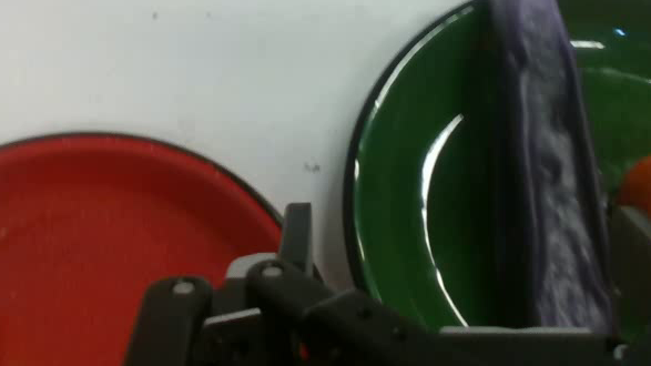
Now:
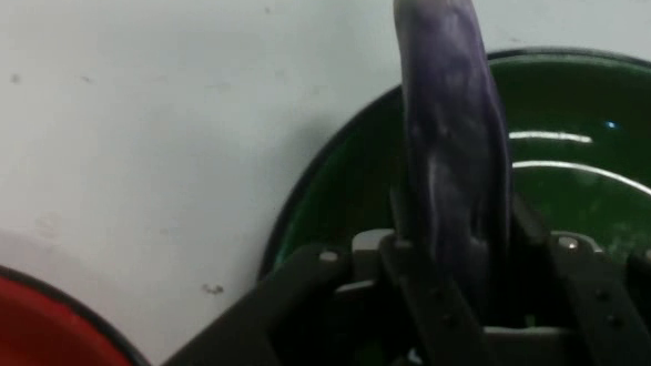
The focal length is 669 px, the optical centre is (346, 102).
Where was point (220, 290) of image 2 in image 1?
[317, 168]
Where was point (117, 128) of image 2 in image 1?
[233, 51]
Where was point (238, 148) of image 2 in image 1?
[327, 64]
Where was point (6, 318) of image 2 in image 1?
[167, 176]
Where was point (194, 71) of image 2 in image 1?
[291, 7]
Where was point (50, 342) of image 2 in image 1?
[199, 191]
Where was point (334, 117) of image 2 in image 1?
[402, 39]
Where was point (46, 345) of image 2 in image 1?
[196, 194]
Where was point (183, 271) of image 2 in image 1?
[288, 154]
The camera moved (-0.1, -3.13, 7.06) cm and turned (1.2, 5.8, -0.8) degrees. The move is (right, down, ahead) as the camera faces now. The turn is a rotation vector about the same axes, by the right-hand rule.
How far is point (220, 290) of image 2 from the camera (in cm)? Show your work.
Same point in image 1: (317, 168)
Lens distortion: small
With the camera's turn undone = (317, 168) rotated by (-1.2, -5.8, 0.8) degrees = (247, 182)
Parallax in y = 182 - 290 = -108 px
Pixels from centre = 182 - 102 = 80 px
Depth = (focal length * move down - pixels from centre * move ahead) / parallax = (669 * (-3.13) - 80 * 7.06) / (-108) = (-2093.97 - 564.8) / (-108) = -2658.77 / (-108) = 24.6 cm
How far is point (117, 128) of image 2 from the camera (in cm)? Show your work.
Same point in image 1: (233, 51)
Lens distortion: small
With the camera's turn undone = (233, 51) rotated by (-1.2, -5.8, 0.8) degrees = (163, 62)
Parallax in y = 62 - 128 = -66 px
Pixels from centre = 62 - 102 = -40 px
Depth = (focal length * move down - pixels from centre * move ahead) / parallax = (669 * (-3.13) - (-40) * 7.06) / (-66) = (-2093.97 - (-282.4)) / (-66) = -1811.57 / (-66) = 27.4 cm
